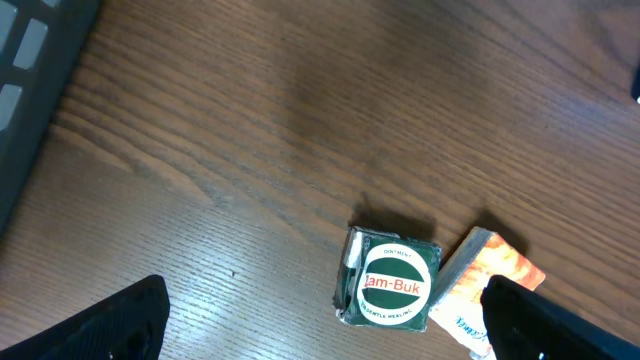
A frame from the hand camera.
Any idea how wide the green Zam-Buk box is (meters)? approx. 0.062 m
